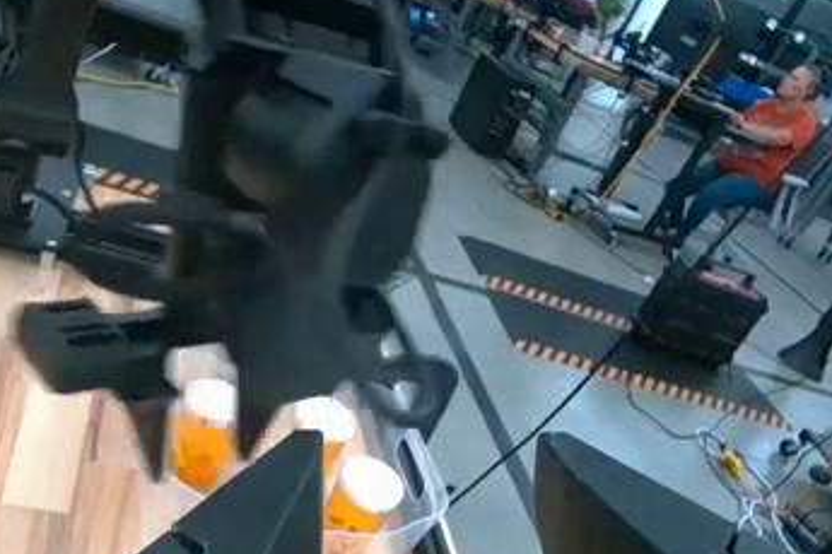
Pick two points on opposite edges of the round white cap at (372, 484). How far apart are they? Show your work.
Actual size ≈ 4.7 cm
Endpoints: (347, 460), (395, 507)
Size in the image = √((395 - 347)² + (507 - 460)²) = 67 px
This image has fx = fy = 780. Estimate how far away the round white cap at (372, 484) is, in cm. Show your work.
Depth = focal length × actual size / size in the image = 780 × 4.7 / 67 = 54.7 cm
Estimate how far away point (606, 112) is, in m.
5.18
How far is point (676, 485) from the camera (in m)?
2.71
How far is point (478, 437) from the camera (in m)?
2.44
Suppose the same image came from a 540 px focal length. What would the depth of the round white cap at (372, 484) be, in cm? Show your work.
Depth = focal length × actual size / size in the image = 540 × 4.7 / 67 = 37.9 cm
